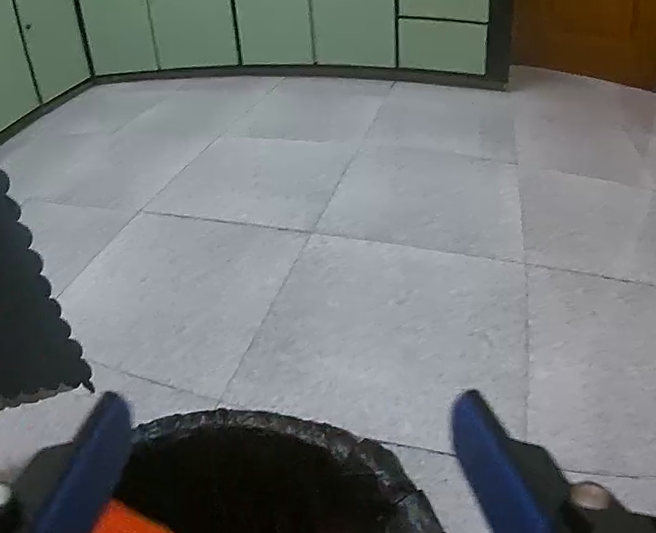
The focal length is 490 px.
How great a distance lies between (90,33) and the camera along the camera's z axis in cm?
216.5

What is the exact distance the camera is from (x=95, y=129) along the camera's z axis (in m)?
1.790

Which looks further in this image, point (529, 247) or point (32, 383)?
point (529, 247)

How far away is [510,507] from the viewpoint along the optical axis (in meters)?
0.077

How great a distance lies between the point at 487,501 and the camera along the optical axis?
8.7 centimetres

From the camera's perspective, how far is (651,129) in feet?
5.244

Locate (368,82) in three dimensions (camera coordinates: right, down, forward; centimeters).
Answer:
(17.9, -77.5, 195.2)

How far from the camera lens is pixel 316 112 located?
5.564 ft

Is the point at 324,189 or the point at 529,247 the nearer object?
the point at 529,247

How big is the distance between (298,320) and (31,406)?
1.754ft

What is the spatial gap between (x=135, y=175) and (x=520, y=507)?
59.52 inches

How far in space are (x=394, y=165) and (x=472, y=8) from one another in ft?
2.899

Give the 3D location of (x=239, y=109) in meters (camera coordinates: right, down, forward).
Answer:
(-0.332, -0.604, 1.781)

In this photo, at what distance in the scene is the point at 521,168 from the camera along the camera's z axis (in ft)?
4.329

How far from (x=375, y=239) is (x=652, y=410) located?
681 millimetres

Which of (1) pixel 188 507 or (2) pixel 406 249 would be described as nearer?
(1) pixel 188 507

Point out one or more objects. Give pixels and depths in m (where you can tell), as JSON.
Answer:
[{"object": "grey floor", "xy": [369, 247], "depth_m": 1.060}, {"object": "trash bin", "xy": [417, 517]}, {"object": "green cabinets", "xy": [211, 0], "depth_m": 1.927}]

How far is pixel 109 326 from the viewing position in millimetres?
909
